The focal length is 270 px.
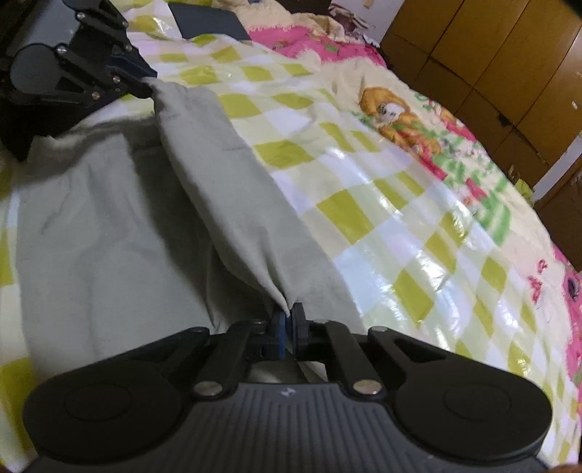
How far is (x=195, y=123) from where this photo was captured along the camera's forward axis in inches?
7.42

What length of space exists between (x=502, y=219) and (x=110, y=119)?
82.7cm

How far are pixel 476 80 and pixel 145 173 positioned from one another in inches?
87.29

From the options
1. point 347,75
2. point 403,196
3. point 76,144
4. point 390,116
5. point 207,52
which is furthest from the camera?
point 347,75

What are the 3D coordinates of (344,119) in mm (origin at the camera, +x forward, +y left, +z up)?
(454, -106, 226)

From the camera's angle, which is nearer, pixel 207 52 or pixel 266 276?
pixel 266 276

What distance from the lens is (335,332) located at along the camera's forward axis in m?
0.09

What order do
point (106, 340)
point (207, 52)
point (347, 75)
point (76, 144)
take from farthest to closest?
1. point (347, 75)
2. point (207, 52)
3. point (76, 144)
4. point (106, 340)

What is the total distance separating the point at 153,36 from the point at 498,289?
2.708 feet

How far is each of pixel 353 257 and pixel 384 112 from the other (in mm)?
495

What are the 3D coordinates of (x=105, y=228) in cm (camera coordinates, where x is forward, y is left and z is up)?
(18.1, 14.3, 1.2)

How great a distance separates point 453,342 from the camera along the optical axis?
9.73 inches

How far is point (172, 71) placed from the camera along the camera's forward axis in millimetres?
353

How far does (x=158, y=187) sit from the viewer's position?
0.719 ft

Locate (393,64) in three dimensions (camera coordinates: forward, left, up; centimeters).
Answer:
(175.9, -88.5, 147.4)

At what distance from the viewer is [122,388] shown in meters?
0.05

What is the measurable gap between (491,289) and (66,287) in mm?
515

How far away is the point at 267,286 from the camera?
139 mm

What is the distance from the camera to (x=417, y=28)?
1.46 meters

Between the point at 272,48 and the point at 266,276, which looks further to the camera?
the point at 272,48

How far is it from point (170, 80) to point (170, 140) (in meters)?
0.27

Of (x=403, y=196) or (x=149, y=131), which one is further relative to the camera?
(x=403, y=196)

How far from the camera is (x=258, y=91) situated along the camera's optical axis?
15.60 inches
